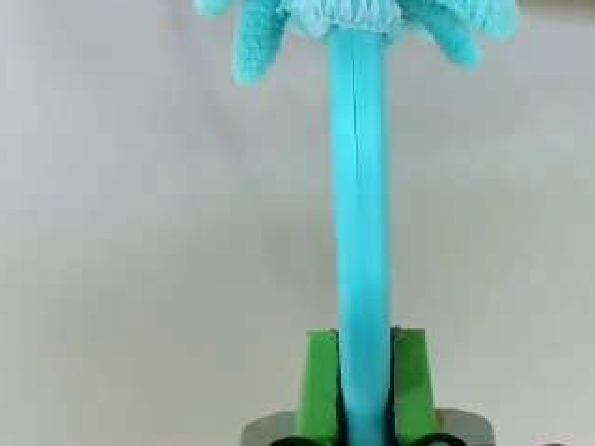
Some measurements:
depth at point <159, 433> (inches): 15.1
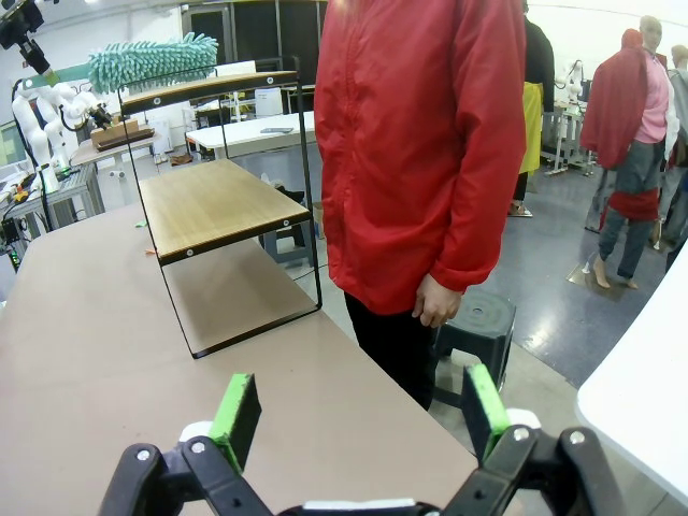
depth at point <76, 368> (inches): 18.7
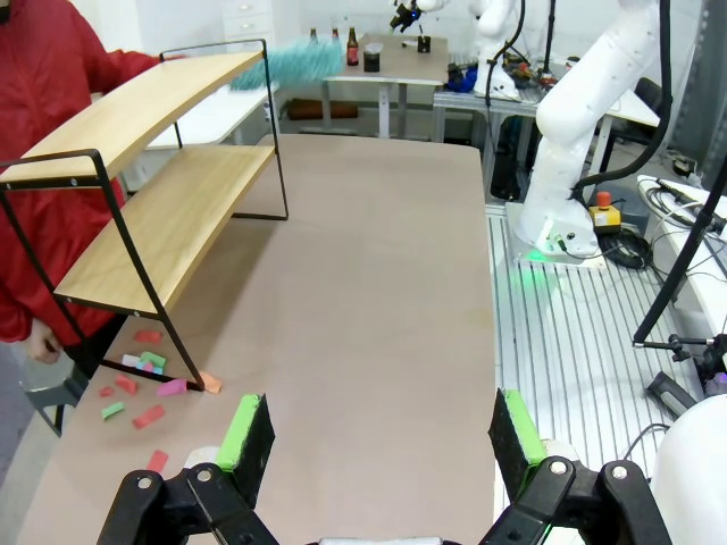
depth at point <410, 123> (inches): 134.2
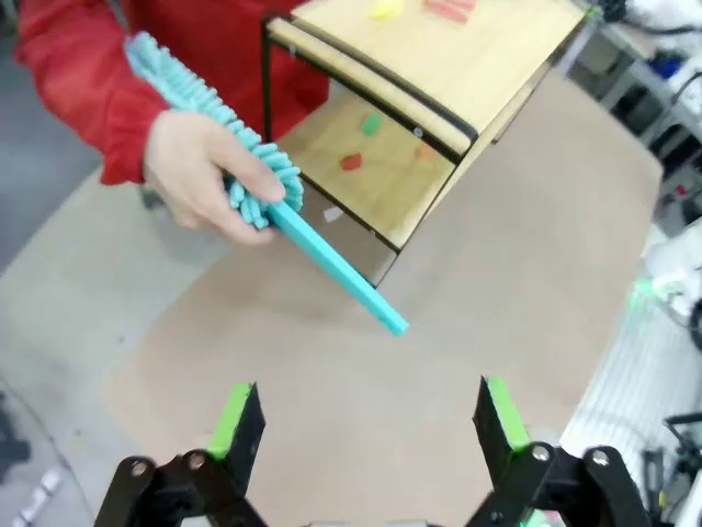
depth at point <552, 337> (inches): 23.8
